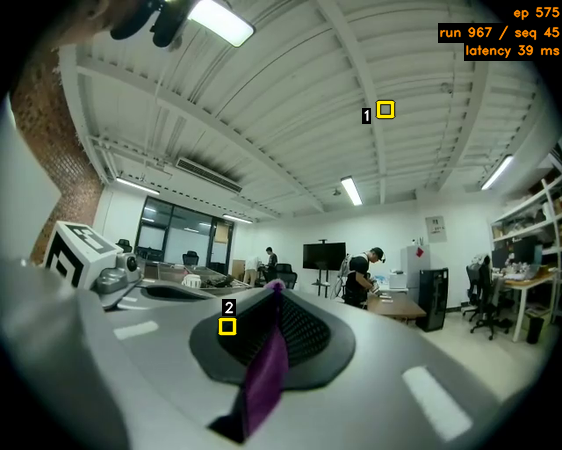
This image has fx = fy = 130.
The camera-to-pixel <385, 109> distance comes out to 130.3 cm.
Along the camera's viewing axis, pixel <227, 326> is 5.7 cm out.
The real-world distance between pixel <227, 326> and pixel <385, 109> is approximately 255.8 cm.
